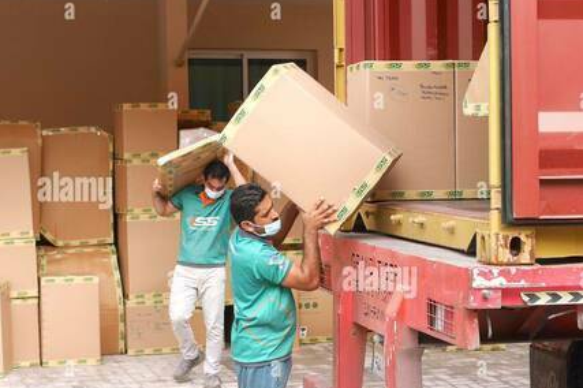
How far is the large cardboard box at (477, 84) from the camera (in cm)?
547.7
